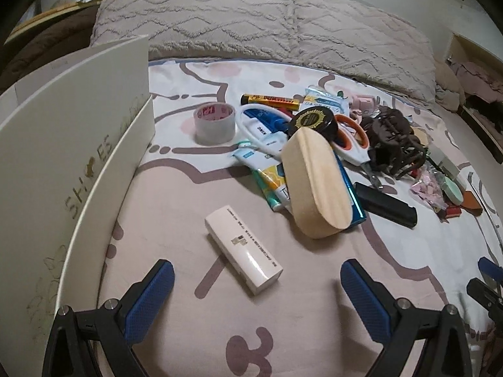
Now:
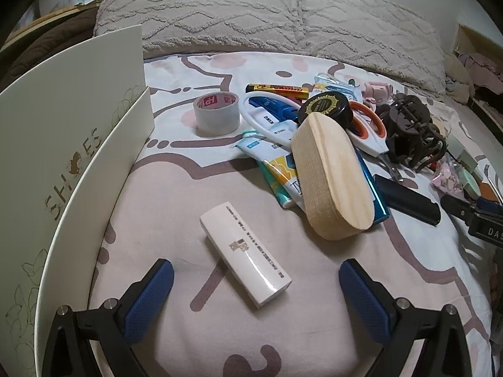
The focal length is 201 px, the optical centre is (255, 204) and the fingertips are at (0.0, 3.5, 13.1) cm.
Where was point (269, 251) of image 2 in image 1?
[264, 245]
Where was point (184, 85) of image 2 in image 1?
[183, 92]
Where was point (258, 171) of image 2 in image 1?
[252, 178]
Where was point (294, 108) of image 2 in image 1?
[285, 120]
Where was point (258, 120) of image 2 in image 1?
[252, 131]
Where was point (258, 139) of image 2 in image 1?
[253, 150]
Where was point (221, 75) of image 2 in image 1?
[217, 84]
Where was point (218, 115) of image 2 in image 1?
[216, 126]
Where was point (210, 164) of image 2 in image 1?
[209, 171]
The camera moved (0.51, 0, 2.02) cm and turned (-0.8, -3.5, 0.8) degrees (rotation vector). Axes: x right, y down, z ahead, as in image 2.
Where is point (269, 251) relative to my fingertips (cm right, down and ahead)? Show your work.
In image 1: (264, 245)
Lens distortion: small
Corrected for the turn = (264, 245) rotated by (0.8, 3.5, -0.8) degrees = (277, 242)
Shift in y = 242 - 251 = -9 px, too small to triangulate
Depth by eye ≈ 11.1 cm
Right of the camera = (x - centre x) * depth / focal length = (269 - 255) * 11.1 / 201 = 0.8 cm
Down from the camera = (y - centre y) * depth / focal length = (251 - 204) * 11.1 / 201 = 2.6 cm
From the fingertips = (right, down, depth) - fingertips = (0.8, 2.6, 11.1) - (0.0, 3.5, 13.1) = (0.8, -0.9, -2.0) cm
Between the fingers? maybe
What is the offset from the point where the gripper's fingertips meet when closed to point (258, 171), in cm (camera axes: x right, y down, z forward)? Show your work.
In image 1: (252, 178)
Lens distortion: small
Corrected for the turn = (252, 178) rotated by (0.8, 3.5, -0.8) degrees = (264, 175)
Shift in x = 264 - 258 = 6 px, too small to triangulate
Depth by eye ≈ 14.7 cm
Right of the camera = (x - centre x) * depth / focal length = (258 - 255) * 14.7 / 201 = 0.2 cm
Down from the camera = (y - centre y) * depth / focal length = (171 - 204) * 14.7 / 201 = -2.4 cm
From the fingertips = (right, down, depth) - fingertips = (0.2, -2.4, 14.7) - (0.0, 3.5, 13.1) = (0.2, -5.9, 1.6) cm
Between the fingers? no
